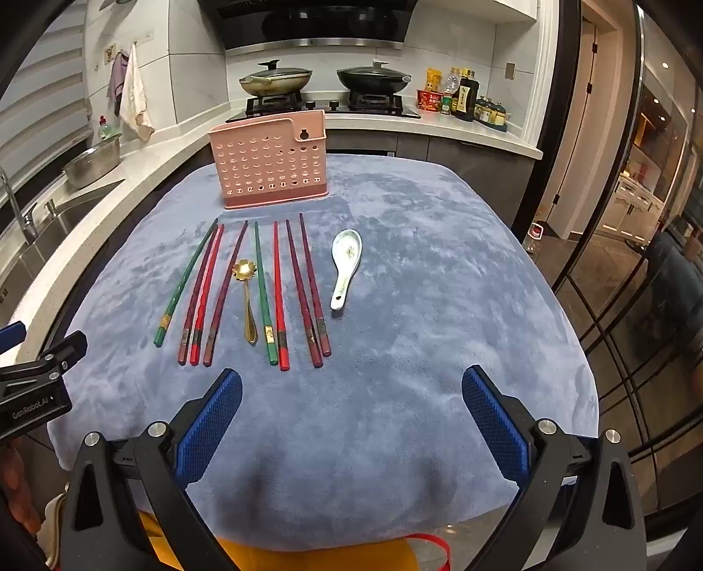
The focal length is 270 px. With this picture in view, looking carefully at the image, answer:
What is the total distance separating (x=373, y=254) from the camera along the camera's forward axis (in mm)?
330

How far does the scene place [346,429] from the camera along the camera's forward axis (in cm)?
19.0

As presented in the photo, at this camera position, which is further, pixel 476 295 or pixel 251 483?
pixel 476 295

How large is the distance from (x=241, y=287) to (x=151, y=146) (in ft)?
3.067

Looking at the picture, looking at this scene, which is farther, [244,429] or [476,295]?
[476,295]

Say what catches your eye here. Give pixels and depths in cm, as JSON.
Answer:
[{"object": "pink perforated utensil holder", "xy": [270, 163], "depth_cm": 37.9}, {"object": "white ceramic spoon", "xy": [345, 265], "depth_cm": 31.2}, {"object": "gold flower-shaped spoon", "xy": [246, 299], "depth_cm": 27.9}, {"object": "blue cloth-covered table", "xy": [439, 286], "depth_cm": 29.6}]

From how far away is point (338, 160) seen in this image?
0.572 meters

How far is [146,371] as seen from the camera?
0.685 ft

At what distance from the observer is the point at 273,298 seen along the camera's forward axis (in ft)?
0.926

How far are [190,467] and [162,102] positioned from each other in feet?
3.737

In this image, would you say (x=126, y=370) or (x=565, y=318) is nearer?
(x=126, y=370)

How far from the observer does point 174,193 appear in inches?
19.31

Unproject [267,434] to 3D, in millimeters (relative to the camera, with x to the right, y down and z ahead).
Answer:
(-66, 108, 183)

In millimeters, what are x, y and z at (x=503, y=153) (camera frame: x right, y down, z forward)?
(606, -570, 868)

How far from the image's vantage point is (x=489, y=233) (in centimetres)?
37.1

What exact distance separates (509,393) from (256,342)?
24.0cm

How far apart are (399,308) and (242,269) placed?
0.596 ft

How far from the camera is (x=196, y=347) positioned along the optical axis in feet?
0.760
